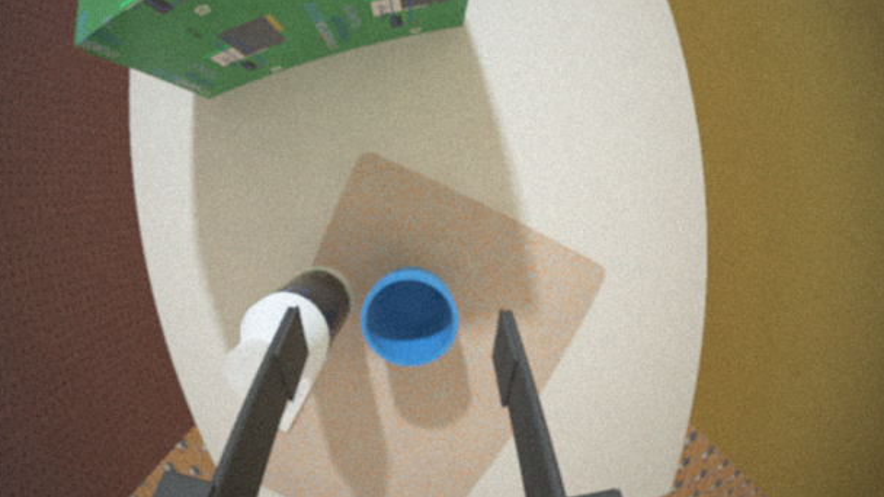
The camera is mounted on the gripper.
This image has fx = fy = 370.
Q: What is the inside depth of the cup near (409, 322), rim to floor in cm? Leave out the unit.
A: 5.7
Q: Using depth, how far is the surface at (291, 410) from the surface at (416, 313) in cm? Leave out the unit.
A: 15.9
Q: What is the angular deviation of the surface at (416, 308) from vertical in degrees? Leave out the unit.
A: 90
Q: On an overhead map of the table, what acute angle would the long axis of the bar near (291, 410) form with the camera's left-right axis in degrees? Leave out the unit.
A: 59
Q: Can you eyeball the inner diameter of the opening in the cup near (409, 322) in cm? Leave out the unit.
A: 6.0
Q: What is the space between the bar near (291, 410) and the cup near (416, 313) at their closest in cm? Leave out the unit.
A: 6.4
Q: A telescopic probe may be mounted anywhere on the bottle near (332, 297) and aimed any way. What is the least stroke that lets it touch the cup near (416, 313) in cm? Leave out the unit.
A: 1.5
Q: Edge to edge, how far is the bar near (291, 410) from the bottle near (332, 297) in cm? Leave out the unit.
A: 2.3
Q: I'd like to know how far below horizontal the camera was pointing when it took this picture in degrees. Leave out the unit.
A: 81
